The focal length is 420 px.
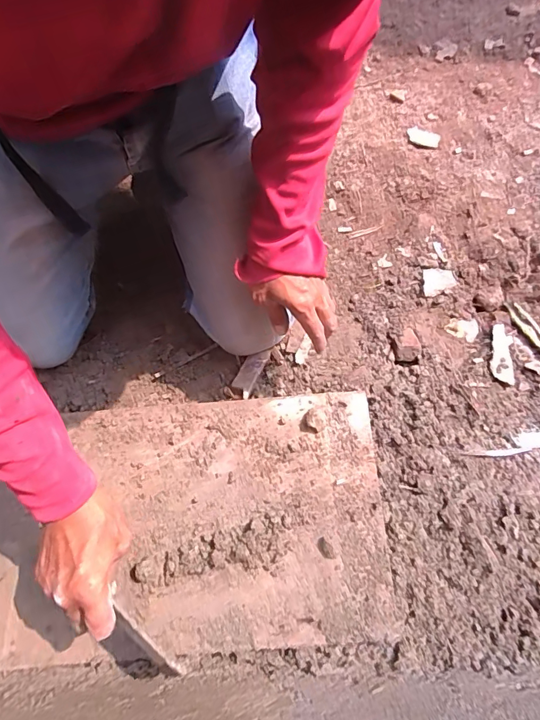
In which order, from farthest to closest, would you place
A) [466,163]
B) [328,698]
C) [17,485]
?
[466,163] > [328,698] > [17,485]

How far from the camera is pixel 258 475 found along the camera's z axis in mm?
574

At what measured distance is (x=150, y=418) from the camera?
59.7 cm

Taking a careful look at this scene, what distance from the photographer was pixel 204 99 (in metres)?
0.421

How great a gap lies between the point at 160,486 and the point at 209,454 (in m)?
0.076

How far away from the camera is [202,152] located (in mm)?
472

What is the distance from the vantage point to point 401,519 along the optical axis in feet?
1.860

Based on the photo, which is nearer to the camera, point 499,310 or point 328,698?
point 328,698

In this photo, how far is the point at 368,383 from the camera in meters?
0.625

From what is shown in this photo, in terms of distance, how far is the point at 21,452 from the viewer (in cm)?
37.2

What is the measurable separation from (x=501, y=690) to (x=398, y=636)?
4.38 inches

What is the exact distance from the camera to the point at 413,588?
0.539 m

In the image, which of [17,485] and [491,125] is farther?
[491,125]

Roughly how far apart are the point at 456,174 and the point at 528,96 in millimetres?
248

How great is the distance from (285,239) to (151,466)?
0.351m

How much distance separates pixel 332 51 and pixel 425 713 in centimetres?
58.9

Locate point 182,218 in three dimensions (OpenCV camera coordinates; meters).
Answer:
(-0.110, -0.180, 0.530)

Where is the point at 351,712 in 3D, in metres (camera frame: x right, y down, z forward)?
(0.078, 0.339, 0.417)

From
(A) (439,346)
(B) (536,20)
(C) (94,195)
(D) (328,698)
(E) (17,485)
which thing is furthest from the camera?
(B) (536,20)

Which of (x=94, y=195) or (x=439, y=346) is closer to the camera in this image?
(x=94, y=195)

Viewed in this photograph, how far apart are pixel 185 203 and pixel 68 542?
1.265 ft

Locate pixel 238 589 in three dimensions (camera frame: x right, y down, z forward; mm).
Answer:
(-39, 285, 538)

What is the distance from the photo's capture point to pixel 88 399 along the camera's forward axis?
0.662 m
